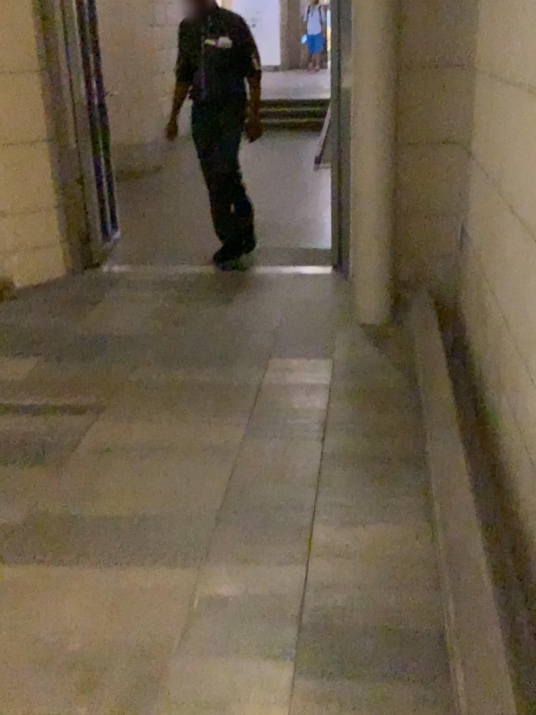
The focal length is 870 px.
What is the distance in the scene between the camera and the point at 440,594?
2.33 meters

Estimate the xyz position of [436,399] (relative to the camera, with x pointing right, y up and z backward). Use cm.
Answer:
(66, -17, -340)

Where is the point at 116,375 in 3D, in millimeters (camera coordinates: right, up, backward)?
(-674, -80, -3901)

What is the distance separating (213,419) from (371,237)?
1.38m

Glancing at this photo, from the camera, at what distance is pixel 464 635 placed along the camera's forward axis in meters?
2.15

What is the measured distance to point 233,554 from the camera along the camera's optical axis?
2561mm

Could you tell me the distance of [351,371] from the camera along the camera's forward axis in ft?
12.6

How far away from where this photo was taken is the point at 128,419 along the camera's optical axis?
3.47 m

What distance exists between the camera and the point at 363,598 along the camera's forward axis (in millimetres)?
2332

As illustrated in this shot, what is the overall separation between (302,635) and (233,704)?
0.92 ft

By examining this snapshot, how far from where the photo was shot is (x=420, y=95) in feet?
15.5

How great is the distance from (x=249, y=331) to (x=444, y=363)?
1049mm

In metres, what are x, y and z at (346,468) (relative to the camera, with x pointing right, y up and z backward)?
(0.28, -0.39, -3.03)

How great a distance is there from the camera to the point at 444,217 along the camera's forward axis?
15.2 feet

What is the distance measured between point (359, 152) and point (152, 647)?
269 centimetres

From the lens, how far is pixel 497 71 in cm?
312
